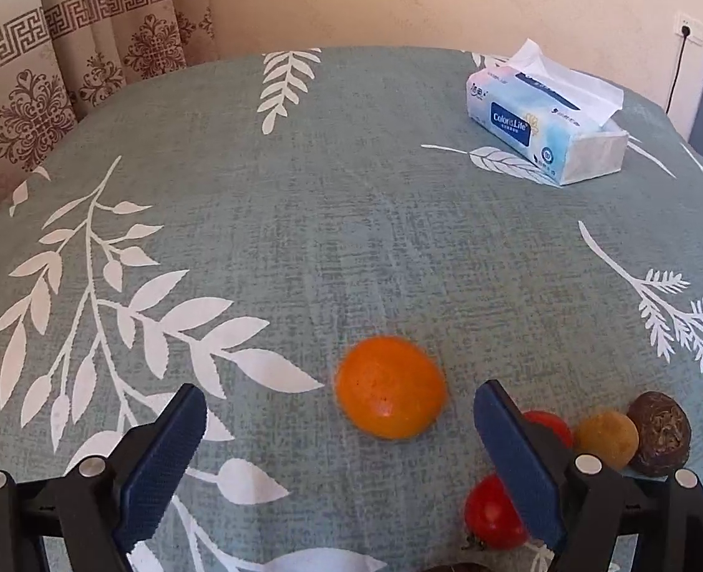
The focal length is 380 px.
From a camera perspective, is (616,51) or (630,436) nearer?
(630,436)

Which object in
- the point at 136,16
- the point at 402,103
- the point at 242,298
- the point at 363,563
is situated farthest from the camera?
the point at 136,16

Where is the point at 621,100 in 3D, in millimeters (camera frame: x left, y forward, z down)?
(-208, 215, -140)

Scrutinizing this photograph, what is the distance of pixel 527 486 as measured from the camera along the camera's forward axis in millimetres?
75

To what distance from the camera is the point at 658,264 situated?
19.9 cm

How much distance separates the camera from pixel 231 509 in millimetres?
122

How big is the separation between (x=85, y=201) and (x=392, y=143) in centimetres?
24.4

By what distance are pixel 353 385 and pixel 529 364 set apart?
8.7 cm

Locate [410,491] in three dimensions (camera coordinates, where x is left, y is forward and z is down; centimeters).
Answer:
(-2.3, 12.9, 7.7)

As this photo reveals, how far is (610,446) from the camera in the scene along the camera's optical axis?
0.375 feet

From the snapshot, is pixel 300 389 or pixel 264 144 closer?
pixel 300 389

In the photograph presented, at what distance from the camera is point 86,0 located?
317 mm

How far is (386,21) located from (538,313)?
0.949 meters

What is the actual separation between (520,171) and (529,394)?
0.177m

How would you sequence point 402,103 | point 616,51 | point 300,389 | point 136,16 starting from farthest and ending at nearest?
point 616,51 > point 136,16 > point 402,103 > point 300,389

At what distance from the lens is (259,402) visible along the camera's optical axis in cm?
15.2

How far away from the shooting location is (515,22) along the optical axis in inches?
31.73

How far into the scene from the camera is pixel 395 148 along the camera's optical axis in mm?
274

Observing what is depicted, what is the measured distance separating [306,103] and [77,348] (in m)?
0.276

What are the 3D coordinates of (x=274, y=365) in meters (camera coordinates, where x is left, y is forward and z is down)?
(0.033, 0.163, 0.035)

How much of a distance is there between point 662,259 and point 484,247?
0.464 feet

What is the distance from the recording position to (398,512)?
12.3 cm

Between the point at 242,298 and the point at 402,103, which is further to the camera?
the point at 402,103
